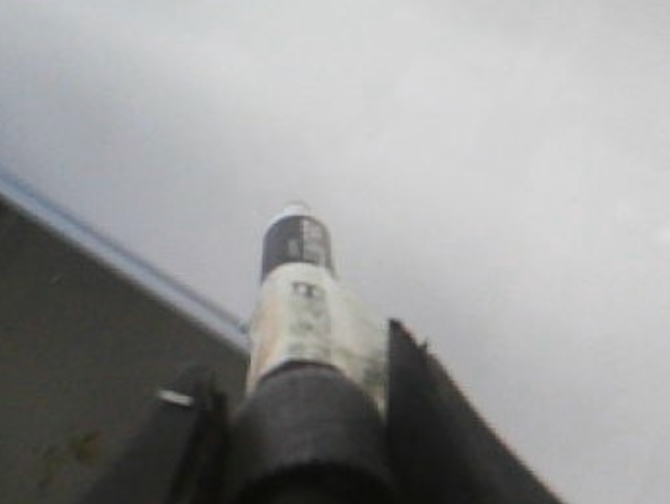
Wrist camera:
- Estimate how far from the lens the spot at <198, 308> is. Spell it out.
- forty-nine centimetres
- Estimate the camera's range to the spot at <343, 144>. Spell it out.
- thirty-nine centimetres
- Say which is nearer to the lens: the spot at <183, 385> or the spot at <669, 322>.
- the spot at <183, 385>
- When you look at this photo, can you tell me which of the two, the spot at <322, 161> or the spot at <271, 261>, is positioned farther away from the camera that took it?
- the spot at <322, 161>
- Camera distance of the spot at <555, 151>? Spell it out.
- thirty-four centimetres
